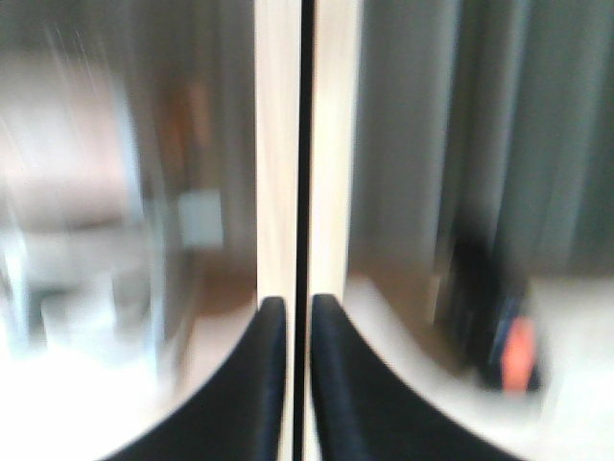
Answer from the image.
Q1. Okay, the surface at (492, 382) versus the surface at (331, 324): which one's closer to the camera?
A1. the surface at (331, 324)

Q2. depth of the surface at (500, 135)
A2. about 0.589m

Q3. What's the depth to the surface at (447, 403)?
A3. about 0.289m

Q4. Which is farther from the spot the photo was taken from, the surface at (438, 210) or the surface at (493, 382)?
A4. the surface at (438, 210)

Q5. What is the depth value of the surface at (333, 371)?
A5. about 0.083m

Q6. How far from the surface at (333, 371) is the surface at (500, 135)?
A6. about 0.575m

Q7. how far between the surface at (447, 403) and the surface at (331, 324)
A7. about 0.228m

